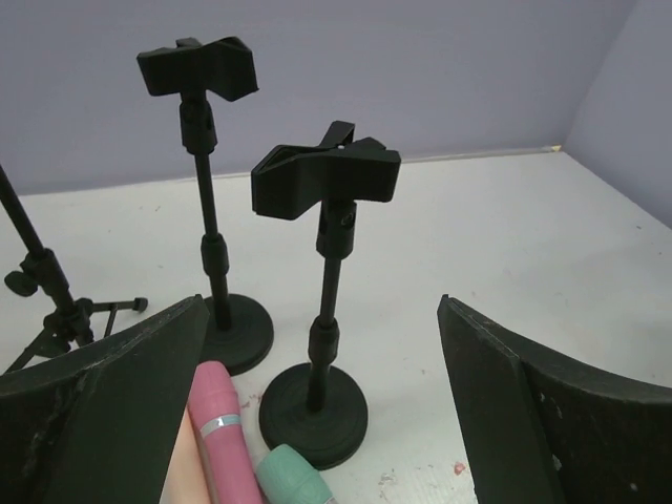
Please report the left/right offset of the mint green microphone at pixel (x=288, y=480) from the gripper. Round it. Answer in a sentence. Measured sideways from the fingers, the position of the mint green microphone at pixel (x=288, y=480) is 4 cm left.
Tell me how far the end effector's fingertips are from the pink microphone at pixel (x=213, y=404). Round it. Answer in a sentence. Measured at the fingertips, my distance to the pink microphone at pixel (x=213, y=404) is 28 cm.
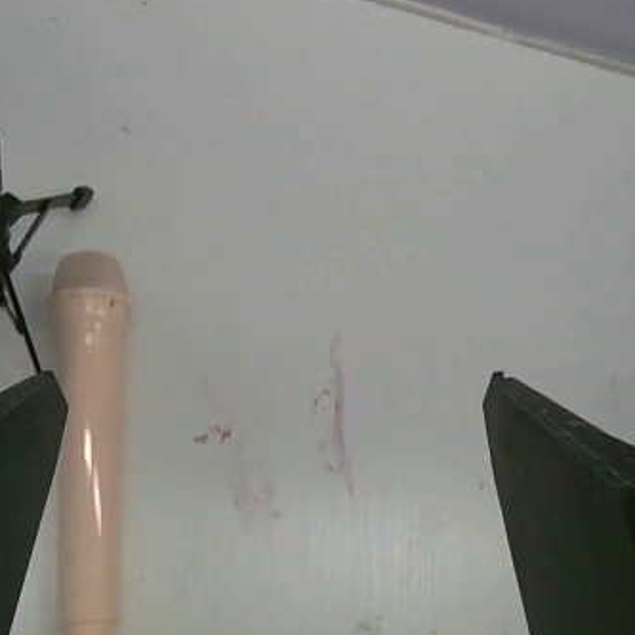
Please report the left/right offset of the peach microphone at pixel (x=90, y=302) from the gripper. Round it. Answer in a sentence. Measured sideways from the fingers, the position of the peach microphone is 12 cm left.
